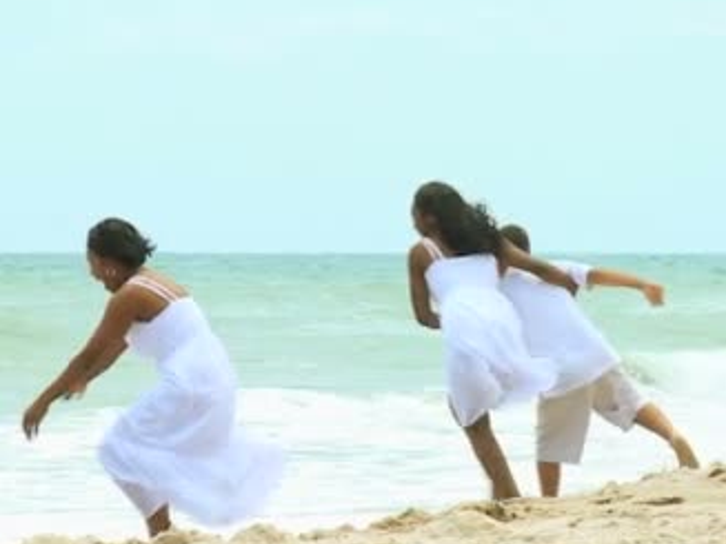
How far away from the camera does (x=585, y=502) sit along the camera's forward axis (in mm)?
14373

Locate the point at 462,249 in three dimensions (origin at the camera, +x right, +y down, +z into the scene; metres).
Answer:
(0.38, -0.08, 15.28)

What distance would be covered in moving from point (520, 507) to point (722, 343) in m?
35.8

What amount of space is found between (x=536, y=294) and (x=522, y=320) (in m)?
0.12

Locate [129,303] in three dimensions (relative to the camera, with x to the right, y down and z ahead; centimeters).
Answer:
(-78, 10, 1340)

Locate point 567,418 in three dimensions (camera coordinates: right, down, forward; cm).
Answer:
(83, 60, 1630)

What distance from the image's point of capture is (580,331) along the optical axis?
1591cm

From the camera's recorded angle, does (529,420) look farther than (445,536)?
Yes

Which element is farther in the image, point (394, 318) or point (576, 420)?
point (394, 318)

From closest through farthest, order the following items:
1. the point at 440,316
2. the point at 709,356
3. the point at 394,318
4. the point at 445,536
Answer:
1. the point at 445,536
2. the point at 440,316
3. the point at 709,356
4. the point at 394,318

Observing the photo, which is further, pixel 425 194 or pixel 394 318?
pixel 394 318

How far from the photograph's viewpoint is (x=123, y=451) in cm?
1362

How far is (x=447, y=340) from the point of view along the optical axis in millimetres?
14984

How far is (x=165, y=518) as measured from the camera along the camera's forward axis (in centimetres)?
1376

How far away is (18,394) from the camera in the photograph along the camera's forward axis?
115ft

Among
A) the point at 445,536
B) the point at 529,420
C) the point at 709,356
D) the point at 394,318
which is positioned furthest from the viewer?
the point at 394,318

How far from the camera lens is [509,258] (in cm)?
1547

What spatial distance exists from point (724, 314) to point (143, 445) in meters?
52.6

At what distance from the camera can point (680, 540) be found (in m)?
12.1

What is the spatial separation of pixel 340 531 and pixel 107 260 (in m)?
1.24

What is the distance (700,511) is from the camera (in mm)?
13390

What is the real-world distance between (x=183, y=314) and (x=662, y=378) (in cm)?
2822

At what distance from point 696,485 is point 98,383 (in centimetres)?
2153
